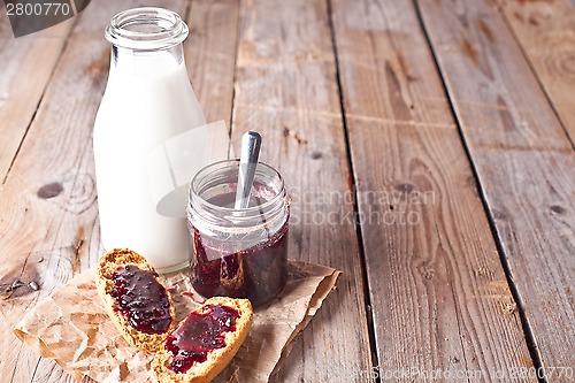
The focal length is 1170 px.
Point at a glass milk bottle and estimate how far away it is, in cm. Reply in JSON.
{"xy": [148, 137], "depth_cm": 85.5}
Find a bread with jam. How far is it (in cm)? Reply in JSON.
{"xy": [135, 298], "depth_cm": 84.0}
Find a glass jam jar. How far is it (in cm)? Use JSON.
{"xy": [238, 234], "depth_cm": 84.1}
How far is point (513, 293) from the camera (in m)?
0.902
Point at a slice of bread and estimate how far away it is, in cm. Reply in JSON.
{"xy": [110, 301], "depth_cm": 83.2}
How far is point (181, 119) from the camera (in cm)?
86.3
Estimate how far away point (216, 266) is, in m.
0.853
